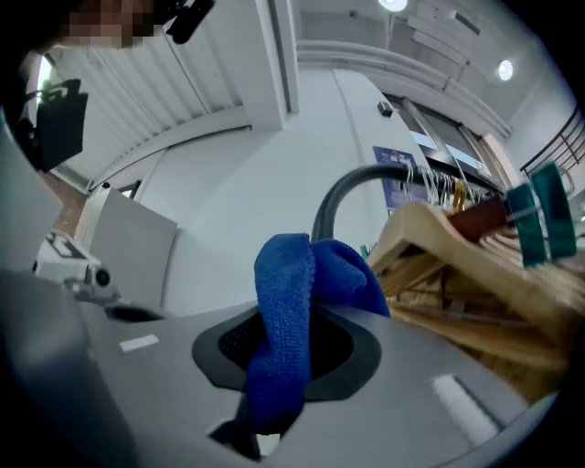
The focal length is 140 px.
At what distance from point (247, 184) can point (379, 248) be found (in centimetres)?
72.5

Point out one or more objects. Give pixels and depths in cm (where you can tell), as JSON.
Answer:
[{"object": "grey pole", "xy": [331, 208], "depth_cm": 14.0}, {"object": "cloth", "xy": [291, 314]}]

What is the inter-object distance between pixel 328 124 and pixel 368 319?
3.788 ft

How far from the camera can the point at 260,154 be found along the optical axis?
31.13 inches

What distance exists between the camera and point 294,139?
2.654ft

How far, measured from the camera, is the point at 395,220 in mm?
152

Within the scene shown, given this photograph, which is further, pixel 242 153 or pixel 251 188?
pixel 242 153

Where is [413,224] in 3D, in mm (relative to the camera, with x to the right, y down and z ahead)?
(128, -8, 119)

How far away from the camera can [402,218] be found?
0.452ft

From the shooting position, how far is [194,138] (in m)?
0.954

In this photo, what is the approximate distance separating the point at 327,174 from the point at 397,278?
629 mm

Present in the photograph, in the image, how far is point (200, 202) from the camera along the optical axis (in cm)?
72.0

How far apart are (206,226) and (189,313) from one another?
45.6cm

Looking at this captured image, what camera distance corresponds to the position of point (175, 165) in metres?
0.884

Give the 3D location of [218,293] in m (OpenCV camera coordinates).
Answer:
(-0.345, 0.284, 0.553)

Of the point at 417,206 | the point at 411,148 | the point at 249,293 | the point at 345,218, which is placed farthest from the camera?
the point at 411,148

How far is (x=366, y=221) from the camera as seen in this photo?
1.953 feet

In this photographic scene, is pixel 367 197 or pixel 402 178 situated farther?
pixel 367 197
